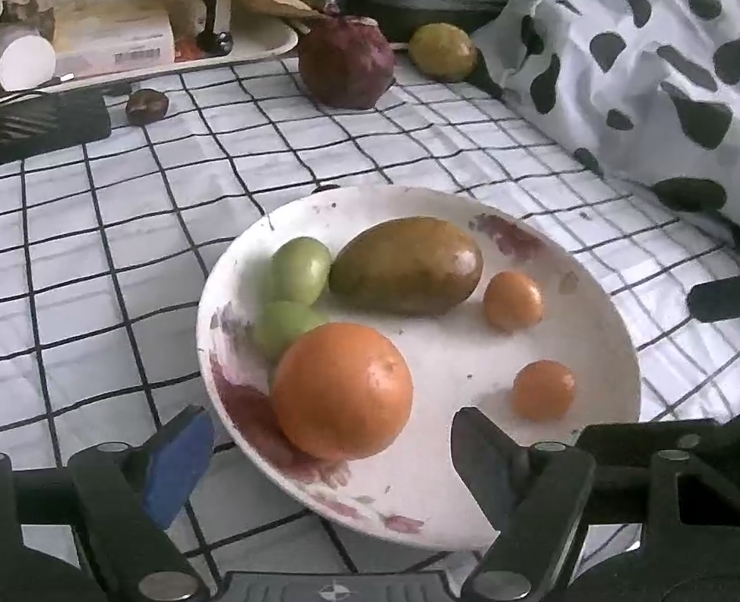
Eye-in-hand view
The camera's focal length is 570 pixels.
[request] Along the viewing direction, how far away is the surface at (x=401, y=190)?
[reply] 30.9 centimetres
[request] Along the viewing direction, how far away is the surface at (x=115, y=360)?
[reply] 24.0 centimetres
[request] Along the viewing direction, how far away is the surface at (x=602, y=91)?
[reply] 45.0 centimetres
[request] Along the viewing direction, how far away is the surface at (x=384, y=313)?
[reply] 27.8 centimetres
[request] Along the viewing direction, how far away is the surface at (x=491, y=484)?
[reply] 11.1 centimetres
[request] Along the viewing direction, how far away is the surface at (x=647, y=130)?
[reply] 42.0 centimetres
